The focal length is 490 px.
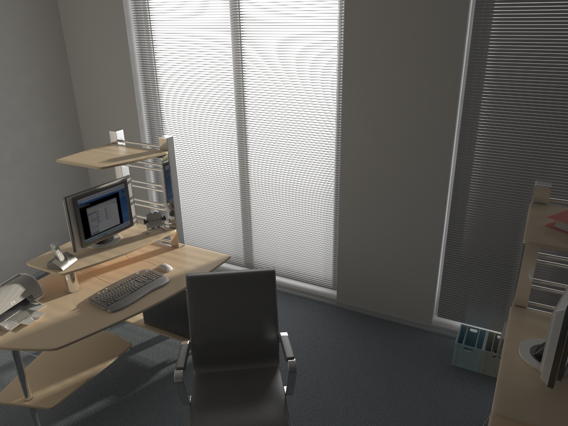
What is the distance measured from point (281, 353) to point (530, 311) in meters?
1.78

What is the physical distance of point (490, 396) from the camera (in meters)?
3.21

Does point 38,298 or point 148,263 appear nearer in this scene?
point 38,298

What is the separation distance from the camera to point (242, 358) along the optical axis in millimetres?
2754

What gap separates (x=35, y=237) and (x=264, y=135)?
2471 millimetres

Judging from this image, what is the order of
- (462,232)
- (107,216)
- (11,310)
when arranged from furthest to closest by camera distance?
(462,232), (107,216), (11,310)

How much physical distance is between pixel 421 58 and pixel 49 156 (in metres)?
3.50

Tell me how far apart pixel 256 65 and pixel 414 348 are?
2.53m

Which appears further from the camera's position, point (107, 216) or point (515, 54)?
point (107, 216)

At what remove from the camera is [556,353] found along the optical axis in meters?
1.92

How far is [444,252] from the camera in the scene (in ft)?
12.3

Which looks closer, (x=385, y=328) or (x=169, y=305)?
(x=169, y=305)

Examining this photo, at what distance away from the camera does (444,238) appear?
371 cm

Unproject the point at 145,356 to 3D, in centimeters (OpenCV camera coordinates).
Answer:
(-103, 106, 365)

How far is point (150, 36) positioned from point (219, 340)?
2.94m

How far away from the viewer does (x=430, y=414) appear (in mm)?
3080

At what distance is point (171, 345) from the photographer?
12.3 ft

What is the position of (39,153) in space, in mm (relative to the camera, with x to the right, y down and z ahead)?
(-2282, -552, 4595)

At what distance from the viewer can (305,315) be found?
13.4ft

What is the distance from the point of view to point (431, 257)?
3.67 meters

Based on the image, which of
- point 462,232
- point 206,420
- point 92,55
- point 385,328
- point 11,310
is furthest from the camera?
point 92,55

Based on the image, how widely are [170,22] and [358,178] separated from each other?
80.8 inches

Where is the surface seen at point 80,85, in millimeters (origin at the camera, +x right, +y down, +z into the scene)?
(-1966, -1233, 4744)
